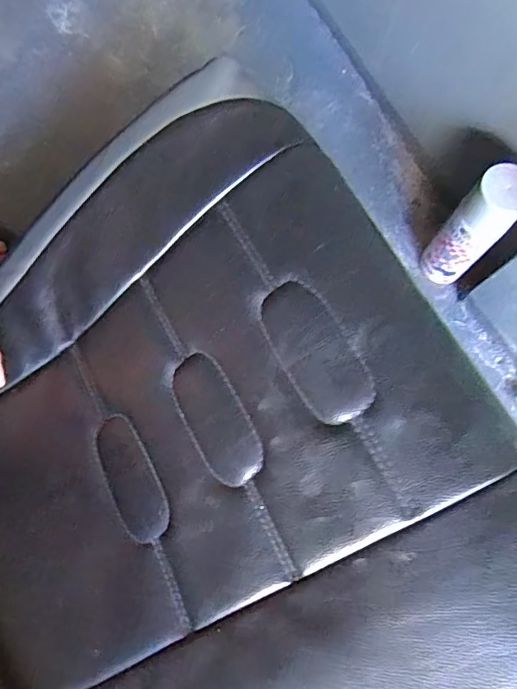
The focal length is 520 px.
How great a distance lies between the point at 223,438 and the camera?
1.423ft

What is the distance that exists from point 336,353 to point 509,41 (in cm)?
71.5

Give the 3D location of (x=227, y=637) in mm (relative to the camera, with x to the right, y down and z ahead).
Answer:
(-25, 234, 405)

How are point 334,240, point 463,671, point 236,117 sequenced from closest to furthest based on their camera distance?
point 463,671 < point 334,240 < point 236,117

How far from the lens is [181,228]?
0.467 meters

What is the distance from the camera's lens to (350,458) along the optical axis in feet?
1.252

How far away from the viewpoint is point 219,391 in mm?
439

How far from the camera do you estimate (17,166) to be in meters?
0.815

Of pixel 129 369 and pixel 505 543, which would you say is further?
pixel 129 369

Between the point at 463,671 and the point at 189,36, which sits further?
the point at 189,36

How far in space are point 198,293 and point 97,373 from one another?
0.441 ft

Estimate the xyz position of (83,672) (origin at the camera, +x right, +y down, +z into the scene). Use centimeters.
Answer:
(-15.2, 28.5, 43.8)

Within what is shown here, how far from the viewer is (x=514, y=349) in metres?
0.755

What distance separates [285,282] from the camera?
421mm

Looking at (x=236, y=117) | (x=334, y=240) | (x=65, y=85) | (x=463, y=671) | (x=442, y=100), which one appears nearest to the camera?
(x=463, y=671)

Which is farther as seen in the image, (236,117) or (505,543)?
(236,117)

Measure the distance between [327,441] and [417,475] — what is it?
0.068 meters

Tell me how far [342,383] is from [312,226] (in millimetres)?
134

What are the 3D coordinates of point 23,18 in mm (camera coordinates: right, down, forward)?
(-373, -517, 850)

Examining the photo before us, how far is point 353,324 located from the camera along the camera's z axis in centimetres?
39.6

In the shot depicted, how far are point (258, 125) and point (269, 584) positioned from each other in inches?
15.07

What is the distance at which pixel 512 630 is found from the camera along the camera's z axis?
326mm

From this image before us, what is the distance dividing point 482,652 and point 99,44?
95.2 centimetres
